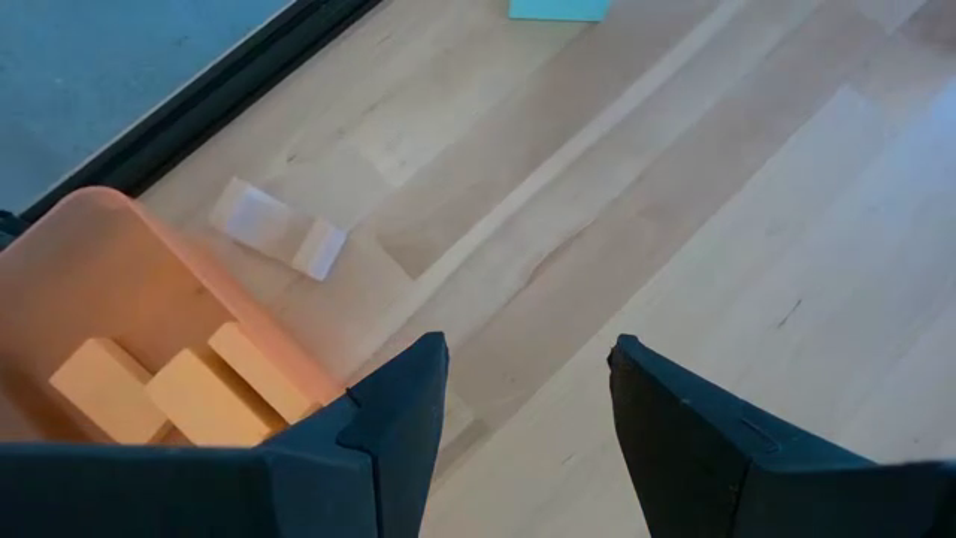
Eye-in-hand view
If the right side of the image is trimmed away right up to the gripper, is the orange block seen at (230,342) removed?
no
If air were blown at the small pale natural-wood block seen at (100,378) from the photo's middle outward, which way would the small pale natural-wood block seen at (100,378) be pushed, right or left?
left
